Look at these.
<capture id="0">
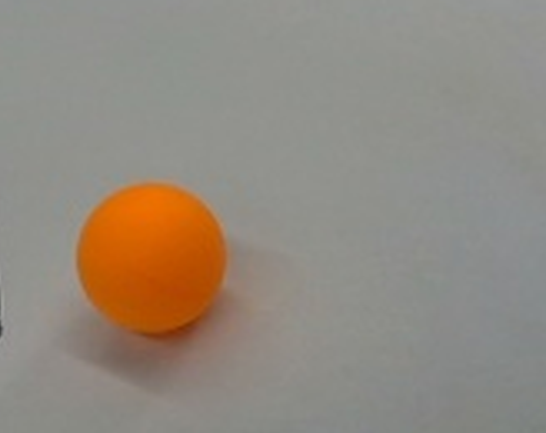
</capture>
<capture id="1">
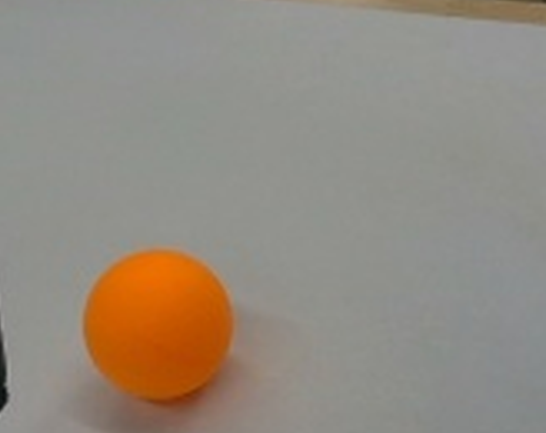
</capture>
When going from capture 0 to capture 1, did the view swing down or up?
up
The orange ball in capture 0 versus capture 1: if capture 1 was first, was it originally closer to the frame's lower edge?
yes
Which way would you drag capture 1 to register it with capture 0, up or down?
up
